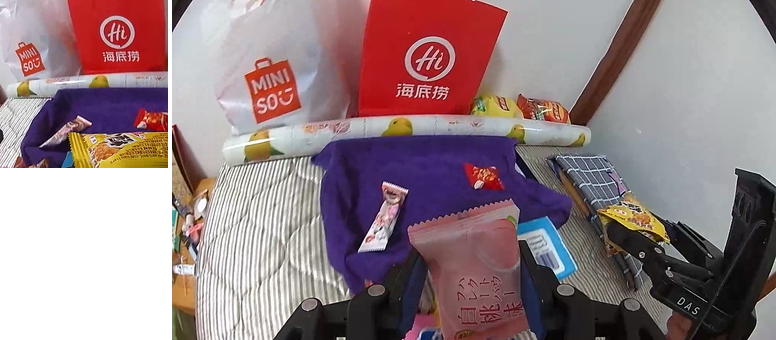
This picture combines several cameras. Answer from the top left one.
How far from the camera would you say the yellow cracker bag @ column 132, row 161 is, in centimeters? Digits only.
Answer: 8.5
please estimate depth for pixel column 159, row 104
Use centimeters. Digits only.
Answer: 38.1
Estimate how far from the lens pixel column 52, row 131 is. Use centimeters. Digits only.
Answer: 39.8
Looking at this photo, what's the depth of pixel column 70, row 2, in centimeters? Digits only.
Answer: 42.3
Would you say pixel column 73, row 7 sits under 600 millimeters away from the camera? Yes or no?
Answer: Yes
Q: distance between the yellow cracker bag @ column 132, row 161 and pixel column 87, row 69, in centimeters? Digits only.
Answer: 44.0
